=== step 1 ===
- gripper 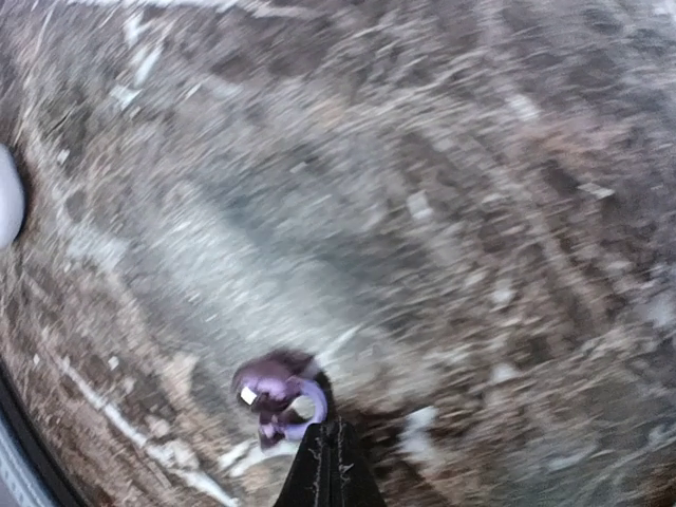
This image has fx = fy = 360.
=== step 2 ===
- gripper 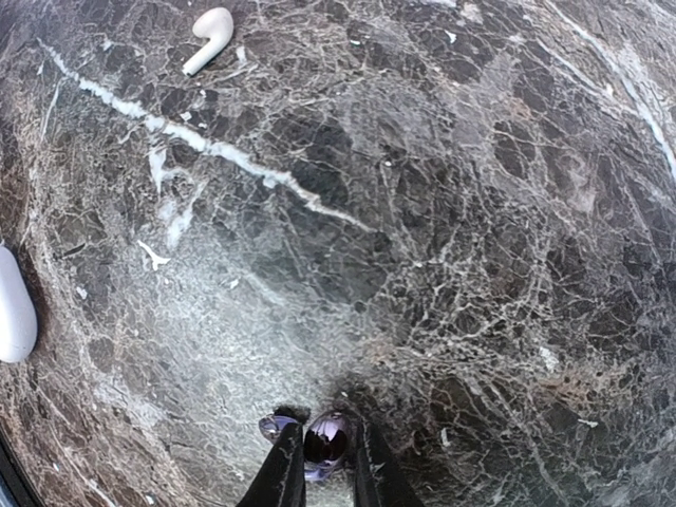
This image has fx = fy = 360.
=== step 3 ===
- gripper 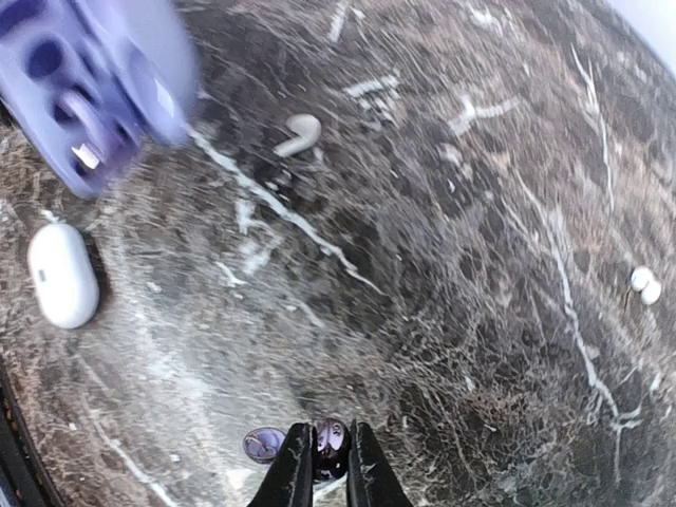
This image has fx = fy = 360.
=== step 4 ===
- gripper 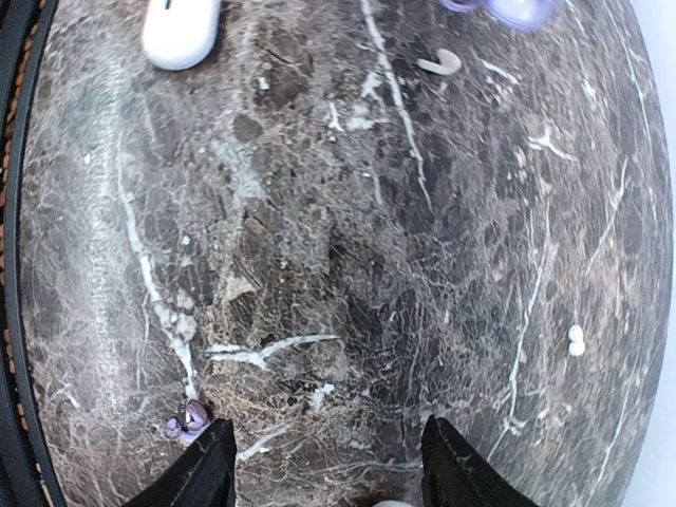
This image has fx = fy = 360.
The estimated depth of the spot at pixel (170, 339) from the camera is seven inches.
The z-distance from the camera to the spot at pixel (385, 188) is eight inches.
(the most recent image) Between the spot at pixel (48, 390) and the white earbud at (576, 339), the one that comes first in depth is the spot at pixel (48, 390).
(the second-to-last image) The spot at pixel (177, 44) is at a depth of three inches.
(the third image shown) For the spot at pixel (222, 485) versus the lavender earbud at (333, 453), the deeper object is the spot at pixel (222, 485).
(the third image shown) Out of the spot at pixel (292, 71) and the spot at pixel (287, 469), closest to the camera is the spot at pixel (287, 469).
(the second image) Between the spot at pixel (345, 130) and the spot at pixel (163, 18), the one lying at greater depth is the spot at pixel (163, 18).
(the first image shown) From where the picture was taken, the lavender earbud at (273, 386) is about four inches away.
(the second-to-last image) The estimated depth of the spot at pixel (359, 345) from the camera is seven inches.
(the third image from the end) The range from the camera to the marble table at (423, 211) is four inches.
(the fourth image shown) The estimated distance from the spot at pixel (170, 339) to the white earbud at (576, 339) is twelve inches.
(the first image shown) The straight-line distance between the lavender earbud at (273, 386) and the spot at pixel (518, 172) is four inches.
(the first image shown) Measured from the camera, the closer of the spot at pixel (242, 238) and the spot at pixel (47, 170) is the spot at pixel (242, 238).
